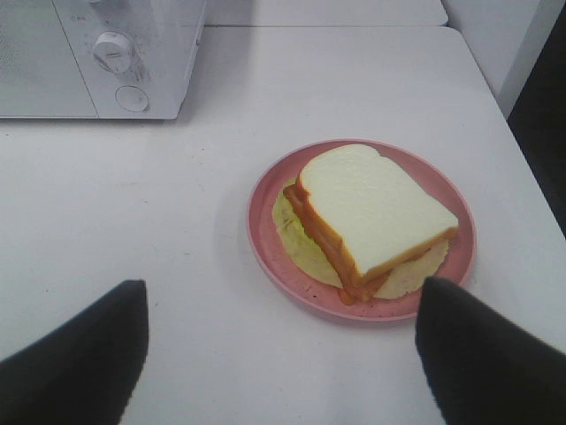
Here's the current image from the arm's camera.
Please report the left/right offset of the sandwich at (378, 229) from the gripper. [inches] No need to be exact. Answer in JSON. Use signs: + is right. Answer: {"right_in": 3}
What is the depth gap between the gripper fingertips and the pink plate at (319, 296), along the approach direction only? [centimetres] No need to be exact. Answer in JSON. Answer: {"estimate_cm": 22}
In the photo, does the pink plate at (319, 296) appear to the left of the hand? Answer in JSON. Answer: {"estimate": false}
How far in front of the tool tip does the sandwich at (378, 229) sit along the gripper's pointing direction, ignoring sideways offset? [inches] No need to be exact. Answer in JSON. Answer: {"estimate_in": 9}
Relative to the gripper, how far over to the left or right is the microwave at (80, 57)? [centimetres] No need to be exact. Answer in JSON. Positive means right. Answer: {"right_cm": -20}
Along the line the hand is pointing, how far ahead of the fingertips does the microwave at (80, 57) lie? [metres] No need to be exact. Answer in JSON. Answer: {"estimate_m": 0.38}
